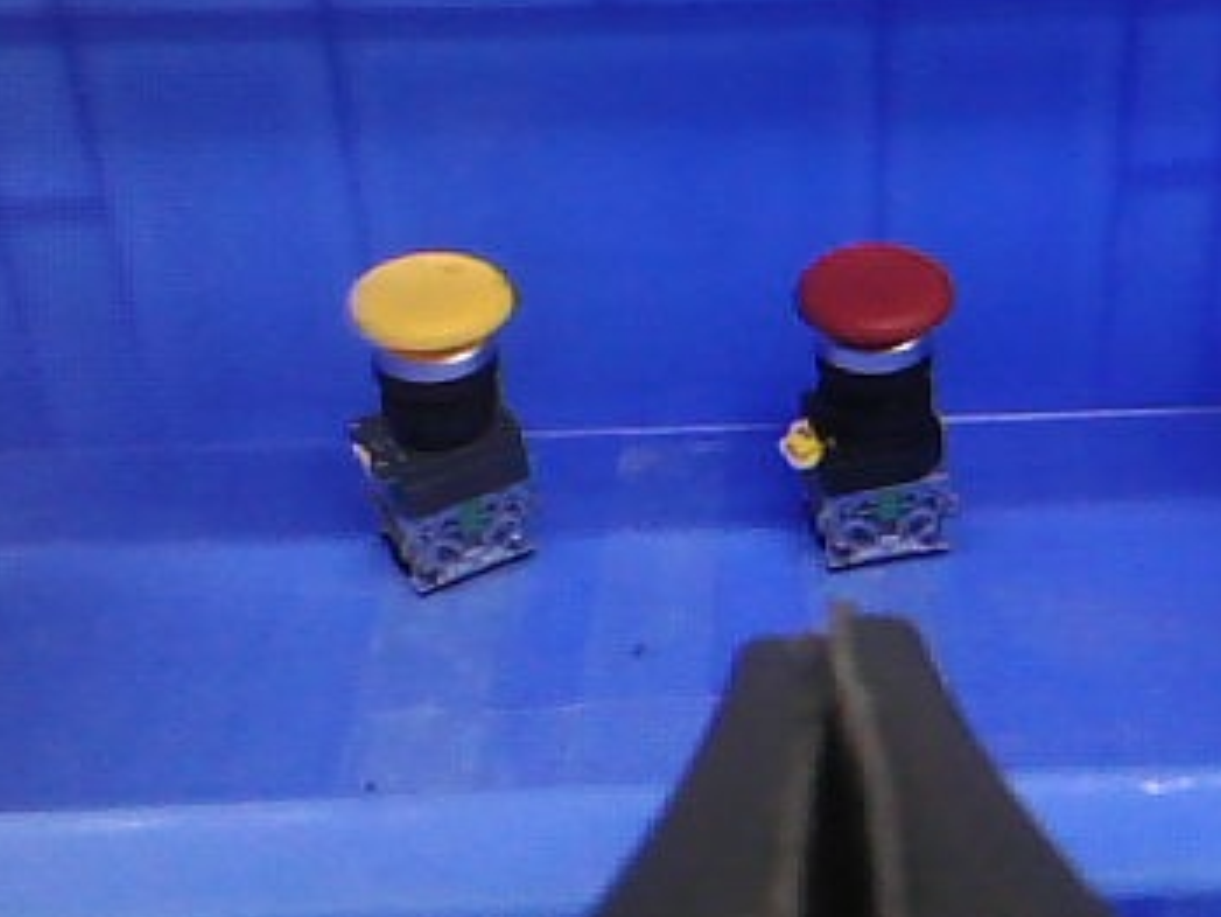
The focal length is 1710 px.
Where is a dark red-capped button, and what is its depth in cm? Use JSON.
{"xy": [865, 292], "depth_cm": 38.7}
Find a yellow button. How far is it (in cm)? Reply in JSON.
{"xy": [439, 299], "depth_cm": 38.4}
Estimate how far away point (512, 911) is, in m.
0.140
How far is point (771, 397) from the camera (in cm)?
45.6
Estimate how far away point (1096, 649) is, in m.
0.385
